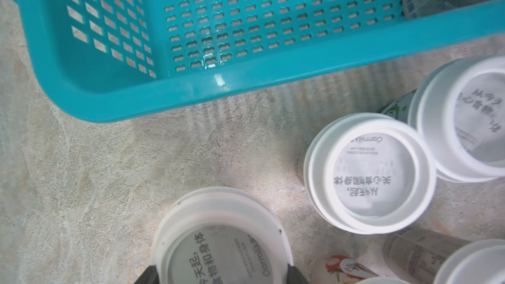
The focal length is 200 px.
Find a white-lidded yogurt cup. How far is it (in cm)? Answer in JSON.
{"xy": [368, 162], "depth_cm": 12.6}
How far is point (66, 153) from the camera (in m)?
0.204
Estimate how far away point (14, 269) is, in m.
0.210
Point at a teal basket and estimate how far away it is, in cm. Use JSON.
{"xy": [142, 41], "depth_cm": 17.0}
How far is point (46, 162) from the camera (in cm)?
20.5
